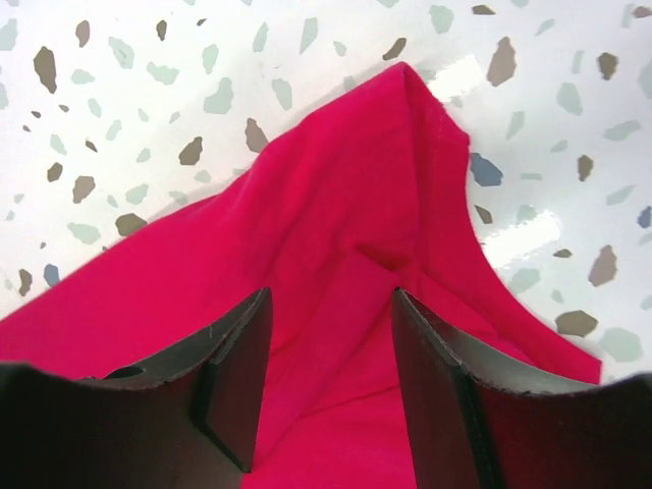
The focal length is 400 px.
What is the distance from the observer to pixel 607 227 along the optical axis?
0.683 feet

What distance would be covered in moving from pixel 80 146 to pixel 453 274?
0.764ft

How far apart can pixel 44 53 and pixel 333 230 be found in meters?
0.200

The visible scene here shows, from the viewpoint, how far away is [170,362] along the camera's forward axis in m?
0.081

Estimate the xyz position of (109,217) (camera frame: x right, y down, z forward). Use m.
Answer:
(-0.140, -0.021, 0.247)

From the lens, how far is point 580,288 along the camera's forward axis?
217mm

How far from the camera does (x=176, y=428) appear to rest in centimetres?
6.0

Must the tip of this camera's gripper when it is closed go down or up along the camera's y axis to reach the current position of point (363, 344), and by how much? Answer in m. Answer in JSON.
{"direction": "down", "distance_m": 0.036}

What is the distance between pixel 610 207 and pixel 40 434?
9.60 inches

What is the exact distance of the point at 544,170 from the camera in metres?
0.207

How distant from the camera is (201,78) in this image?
0.221 metres

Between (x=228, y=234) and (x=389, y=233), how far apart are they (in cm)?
8.2

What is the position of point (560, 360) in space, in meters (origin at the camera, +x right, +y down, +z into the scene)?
(0.126, 0.061, 0.221)

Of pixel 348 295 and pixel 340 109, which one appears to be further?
pixel 348 295

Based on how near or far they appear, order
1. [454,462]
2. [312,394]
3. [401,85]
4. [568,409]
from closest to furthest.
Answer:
[568,409], [454,462], [401,85], [312,394]

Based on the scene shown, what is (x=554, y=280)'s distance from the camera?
218 millimetres

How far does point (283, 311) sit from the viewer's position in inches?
8.90

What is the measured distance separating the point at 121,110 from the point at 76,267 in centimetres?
10.6

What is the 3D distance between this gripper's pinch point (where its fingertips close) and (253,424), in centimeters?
5.2

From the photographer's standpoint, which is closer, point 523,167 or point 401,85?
point 401,85

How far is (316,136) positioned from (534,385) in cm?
15.0

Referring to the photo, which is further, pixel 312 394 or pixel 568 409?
pixel 312 394

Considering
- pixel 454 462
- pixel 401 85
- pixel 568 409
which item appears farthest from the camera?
pixel 401 85

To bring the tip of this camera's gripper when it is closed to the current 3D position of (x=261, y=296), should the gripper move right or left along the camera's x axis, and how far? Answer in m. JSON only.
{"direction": "left", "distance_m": 0.023}

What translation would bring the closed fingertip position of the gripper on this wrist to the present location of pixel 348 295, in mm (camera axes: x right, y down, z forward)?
(9, 6, 62)

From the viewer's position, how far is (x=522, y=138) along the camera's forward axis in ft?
0.672

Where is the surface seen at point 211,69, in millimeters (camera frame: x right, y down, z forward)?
(-68, -100, 220)
